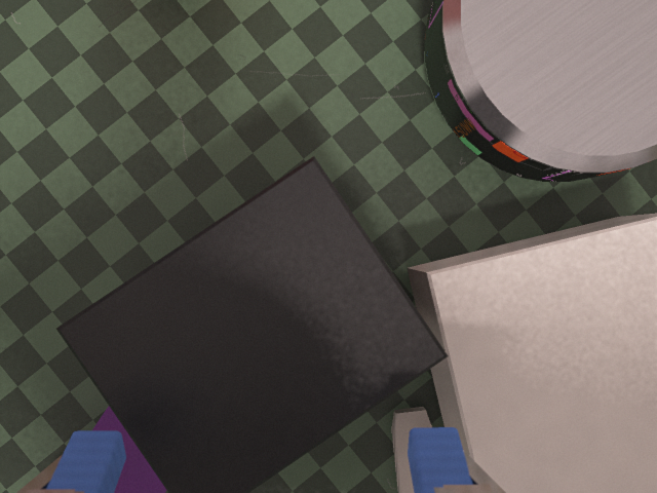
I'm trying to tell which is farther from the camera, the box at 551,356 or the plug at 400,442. plug
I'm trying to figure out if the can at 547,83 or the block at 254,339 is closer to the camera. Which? block
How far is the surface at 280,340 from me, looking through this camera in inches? 5.4
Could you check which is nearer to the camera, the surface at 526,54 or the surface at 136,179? surface at 526,54
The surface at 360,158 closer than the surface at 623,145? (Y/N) N
